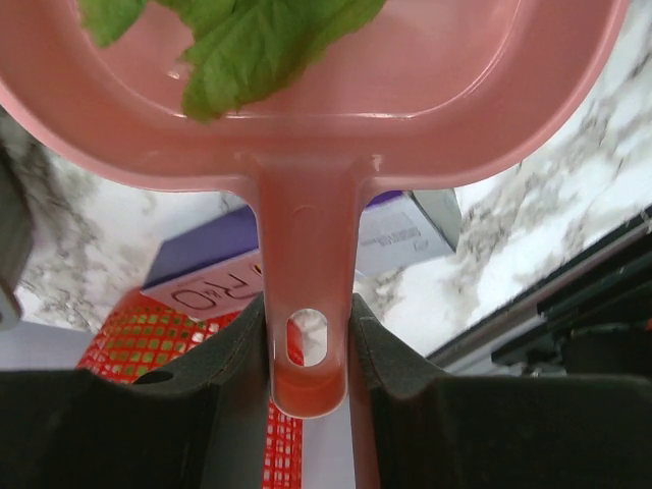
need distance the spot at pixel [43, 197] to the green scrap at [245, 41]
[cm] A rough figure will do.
About 21 centimetres
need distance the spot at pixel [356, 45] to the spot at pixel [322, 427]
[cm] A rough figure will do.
About 46 centimetres
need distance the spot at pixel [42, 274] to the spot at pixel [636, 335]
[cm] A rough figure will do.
About 47 centimetres
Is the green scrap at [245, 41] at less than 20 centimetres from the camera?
Yes
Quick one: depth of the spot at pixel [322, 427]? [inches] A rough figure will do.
About 19 inches
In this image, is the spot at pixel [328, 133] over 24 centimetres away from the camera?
No
